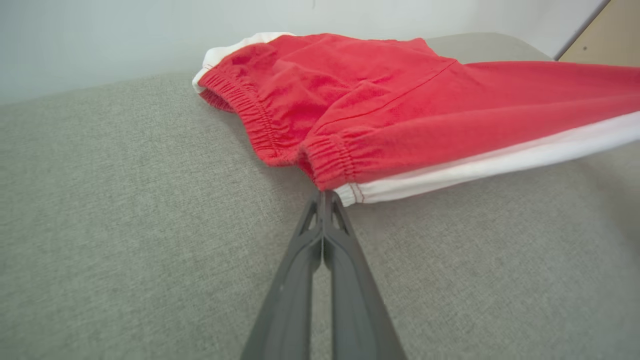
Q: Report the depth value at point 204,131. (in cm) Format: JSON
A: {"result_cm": 17.7}
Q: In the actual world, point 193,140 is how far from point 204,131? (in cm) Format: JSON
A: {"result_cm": 1.1}
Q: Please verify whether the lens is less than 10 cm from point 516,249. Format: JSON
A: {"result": false}
